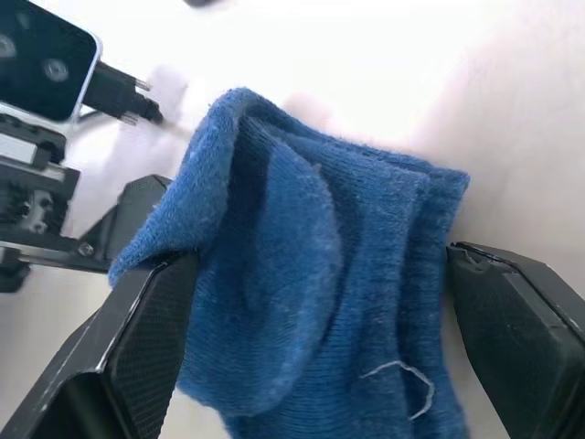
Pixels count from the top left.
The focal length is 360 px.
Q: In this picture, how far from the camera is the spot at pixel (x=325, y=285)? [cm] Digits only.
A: 8.9
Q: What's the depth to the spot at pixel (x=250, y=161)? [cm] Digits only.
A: 10.4
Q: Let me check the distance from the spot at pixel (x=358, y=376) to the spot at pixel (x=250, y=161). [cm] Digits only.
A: 6.4
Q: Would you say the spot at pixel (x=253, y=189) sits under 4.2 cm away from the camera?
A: No.
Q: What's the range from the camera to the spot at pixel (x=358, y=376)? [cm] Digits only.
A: 8.7
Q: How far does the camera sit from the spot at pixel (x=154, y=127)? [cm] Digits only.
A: 20.8
